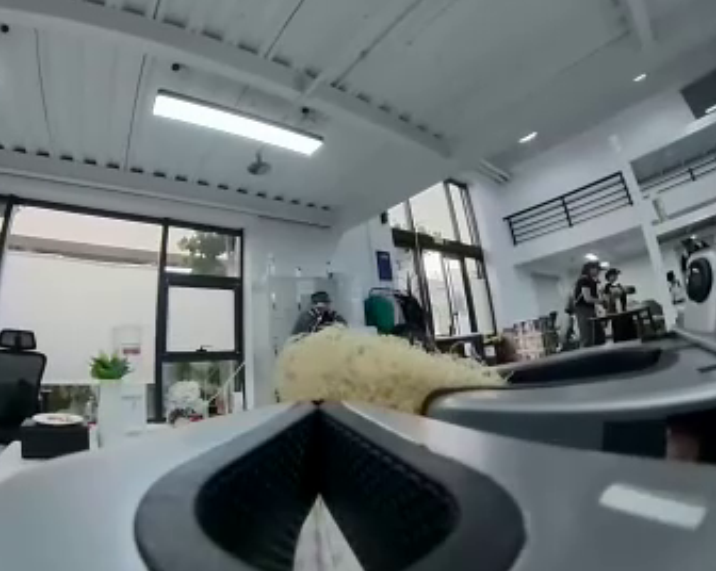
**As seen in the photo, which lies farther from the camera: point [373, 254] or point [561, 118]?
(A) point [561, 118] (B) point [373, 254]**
B

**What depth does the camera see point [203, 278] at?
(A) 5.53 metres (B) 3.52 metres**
B

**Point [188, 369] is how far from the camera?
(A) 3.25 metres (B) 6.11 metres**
A

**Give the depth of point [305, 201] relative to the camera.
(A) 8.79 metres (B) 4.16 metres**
B

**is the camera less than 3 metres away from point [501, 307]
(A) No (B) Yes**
A

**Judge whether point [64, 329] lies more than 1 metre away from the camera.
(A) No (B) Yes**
B

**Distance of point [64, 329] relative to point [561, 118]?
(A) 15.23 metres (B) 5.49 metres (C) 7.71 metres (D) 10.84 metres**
B

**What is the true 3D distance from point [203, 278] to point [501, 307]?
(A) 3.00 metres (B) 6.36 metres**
B

